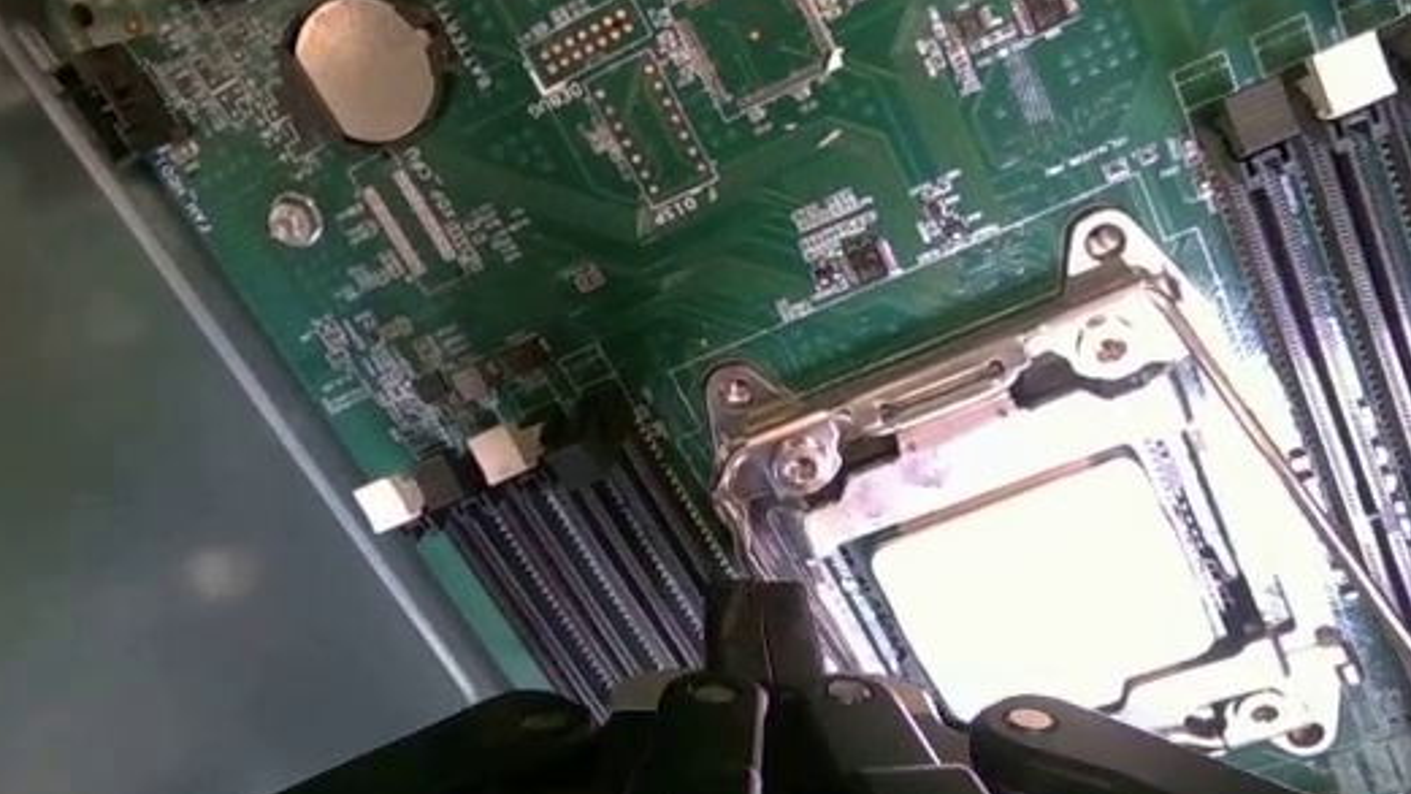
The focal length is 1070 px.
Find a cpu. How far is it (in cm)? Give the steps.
Location: (1068, 573)
Endpoints: (913, 652), (1186, 554)
Size in pixels = sqrt((1186 - 913)**2 + (652 - 554)**2) = 290 px
Actual size ~ 4.3 cm
Distance = focal length * actual size / size in pixels = 1070 * 4.3 / 290 = 15.9 cm
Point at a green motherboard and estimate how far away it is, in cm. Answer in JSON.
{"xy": [624, 85], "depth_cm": 14.5}
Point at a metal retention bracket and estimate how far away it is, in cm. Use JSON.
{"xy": [949, 407], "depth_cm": 15.0}
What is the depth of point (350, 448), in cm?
17.4
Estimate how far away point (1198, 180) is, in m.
0.14
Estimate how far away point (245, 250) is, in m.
0.16
